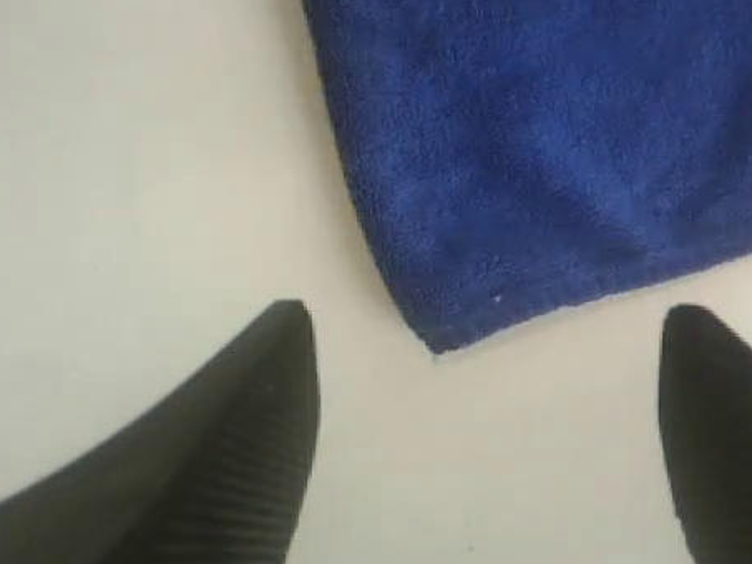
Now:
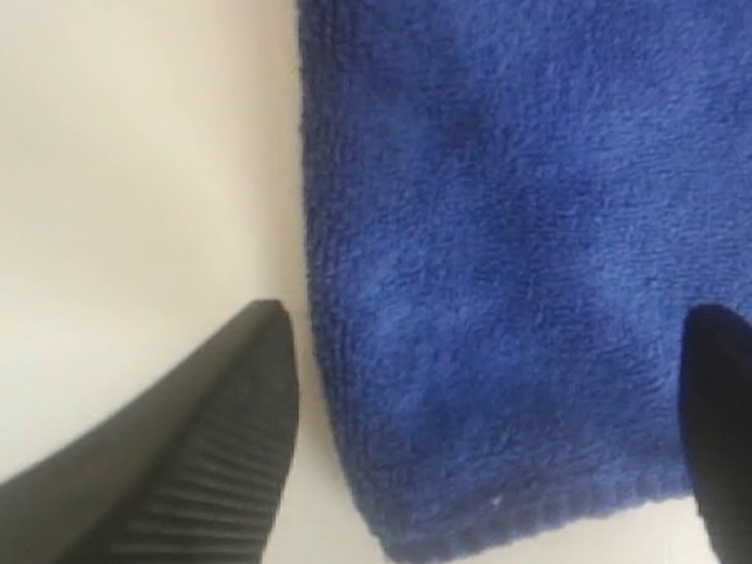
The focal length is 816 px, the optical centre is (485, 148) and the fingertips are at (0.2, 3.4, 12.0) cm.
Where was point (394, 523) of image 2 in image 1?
[430, 321]
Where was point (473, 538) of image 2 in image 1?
[487, 324]
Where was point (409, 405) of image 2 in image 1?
[427, 245]
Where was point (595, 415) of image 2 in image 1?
[558, 237]
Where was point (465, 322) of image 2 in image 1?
[456, 187]
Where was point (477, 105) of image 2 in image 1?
[430, 35]
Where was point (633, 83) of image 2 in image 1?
[534, 2]
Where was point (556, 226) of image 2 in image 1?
[504, 110]
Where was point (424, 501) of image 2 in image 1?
[448, 303]
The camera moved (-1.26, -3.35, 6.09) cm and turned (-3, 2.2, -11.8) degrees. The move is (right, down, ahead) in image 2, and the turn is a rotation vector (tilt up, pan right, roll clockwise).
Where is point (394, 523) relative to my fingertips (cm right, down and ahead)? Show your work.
In image 1: (430, 321)
Lens distortion: small
Without the rotation = (430, 321) rotated by (3, -2.2, 11.8) degrees = (370, 260)
Disparity in y = 260 - 523 = -263 px
Pixels from centre = 260 - 148 = 112 px
Depth = (focal length * move down - pixels from centre * move ahead) / disparity = (816 * (-3.35) - 112 * 6.09) / (-263) = (-2733.6 - 682.08) / (-263) = -3415.68 / (-263) = 13.0 cm
Right of the camera = (x - centre x) * depth / focal length = (394 - 485) * 13.0 / 816 = -1.4 cm
Down from the camera = (y - centre y) * depth / focal length = (523 - 148) * 13.0 / 816 = 6.0 cm
Offset = (right, down, depth) - fingertips = (-1.4, 6.0, 13.0) - (0.2, 3.4, 12.0) = (-1.6, 2.6, 1.0) cm
Would the fingertips close on that exact spot? no
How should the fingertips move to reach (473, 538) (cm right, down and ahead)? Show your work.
In image 1: (487, 324)
Lens distortion: small
Without the rotation = (487, 324) rotated by (3, -2.2, 11.8) degrees = (425, 274)
Disparity in y = 274 - 538 = -264 px
Pixels from centre = 274 - 148 = 126 px
Depth = (focal length * move down - pixels from centre * move ahead) / disparity = (816 * (-3.35) - 126 * 6.09) / (-264) = (-2733.6 - 767.34) / (-264) = -3500.94 / (-264) = 13.3 cm
Right of the camera = (x - centre x) * depth / focal length = (473 - 485) * 13.3 / 816 = -0.2 cm
Down from the camera = (y - centre y) * depth / focal length = (538 - 148) * 13.3 / 816 = 6.4 cm
Offset = (right, down, depth) - fingertips = (-0.2, 6.4, 13.3) - (0.2, 3.4, 12.0) = (-0.4, 3.0, 1.3) cm
Would the fingertips close on that exact spot? no
